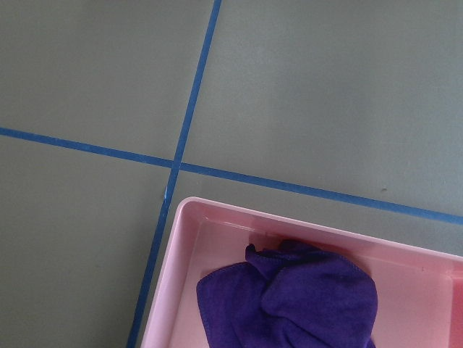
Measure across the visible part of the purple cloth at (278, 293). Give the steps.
Real size ≈ 19.3 cm
Edges: (197, 293), (376, 293)
Size in the image = 376 − 197 = 179 px
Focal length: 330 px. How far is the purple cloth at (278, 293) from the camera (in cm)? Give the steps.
Depth = focal length × real size ÷ size in the image = 330 × 19.3 ÷ 179 = 35.6 cm
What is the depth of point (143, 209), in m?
0.414
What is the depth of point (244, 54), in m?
0.459
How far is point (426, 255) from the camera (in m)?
0.305
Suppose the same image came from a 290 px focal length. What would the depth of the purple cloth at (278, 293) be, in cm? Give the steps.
Depth = focal length × real size ÷ size in the image = 290 × 19.3 ÷ 179 = 31.3 cm
